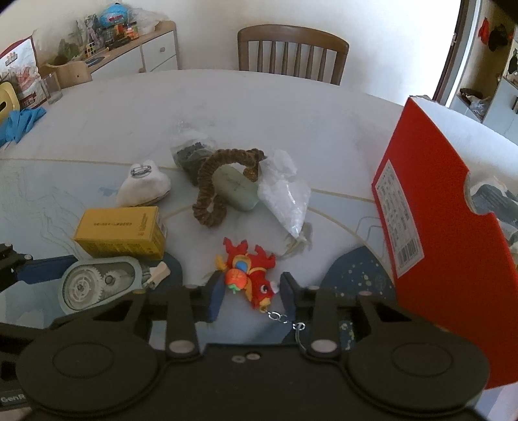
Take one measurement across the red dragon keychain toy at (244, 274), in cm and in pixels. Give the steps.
Actual size ≈ 3.7 cm
Endpoints: (236, 291), (260, 246)
Apparent size = √((260 − 236)² + (291 − 246)²) = 51 px
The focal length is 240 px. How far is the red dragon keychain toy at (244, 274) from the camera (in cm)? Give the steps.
Distance from the camera = focal length × actual size ÷ apparent size = 240 × 3.7 ÷ 51 = 17.4 cm
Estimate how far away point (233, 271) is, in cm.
16.0
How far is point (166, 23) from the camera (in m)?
0.771
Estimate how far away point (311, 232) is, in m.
0.199
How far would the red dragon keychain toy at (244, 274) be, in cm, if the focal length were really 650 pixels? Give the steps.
Distance from the camera = focal length × actual size ÷ apparent size = 650 × 3.7 ÷ 51 = 47.2 cm
